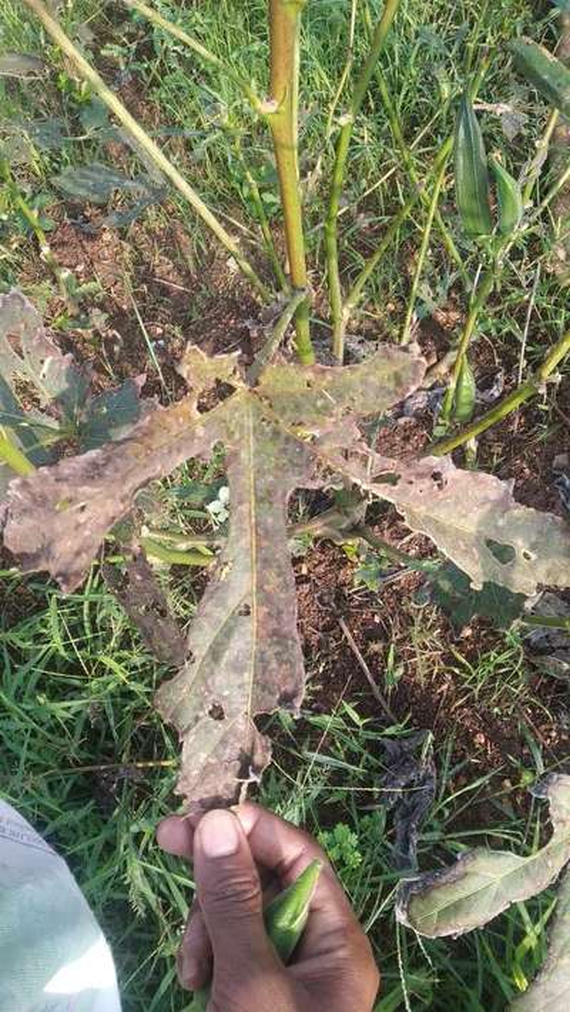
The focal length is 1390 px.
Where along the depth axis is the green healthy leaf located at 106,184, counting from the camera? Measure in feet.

Somewhere near 4.5ft.

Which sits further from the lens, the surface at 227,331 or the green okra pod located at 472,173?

The surface at 227,331, by depth.

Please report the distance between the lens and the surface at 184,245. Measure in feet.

Looks like 5.2ft.

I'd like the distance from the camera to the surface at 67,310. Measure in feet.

Around 5.2ft.

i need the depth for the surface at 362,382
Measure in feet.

It's 3.1ft away.

